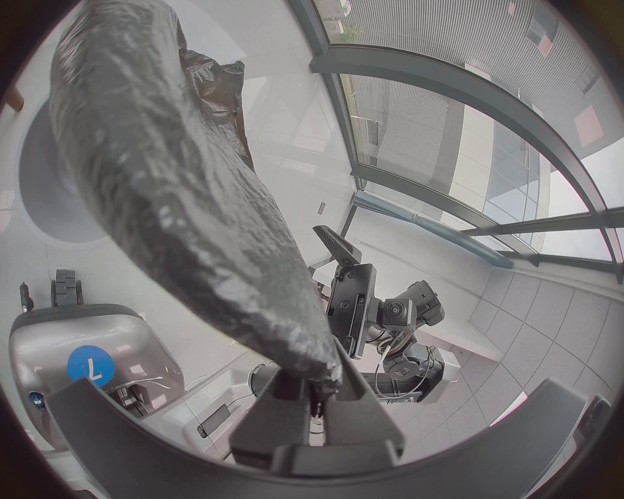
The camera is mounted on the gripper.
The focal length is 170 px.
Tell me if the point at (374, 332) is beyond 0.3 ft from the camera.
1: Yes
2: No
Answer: 1
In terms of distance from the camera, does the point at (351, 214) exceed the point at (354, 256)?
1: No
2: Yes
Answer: 2
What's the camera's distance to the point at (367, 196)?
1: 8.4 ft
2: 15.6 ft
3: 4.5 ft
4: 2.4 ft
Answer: 1
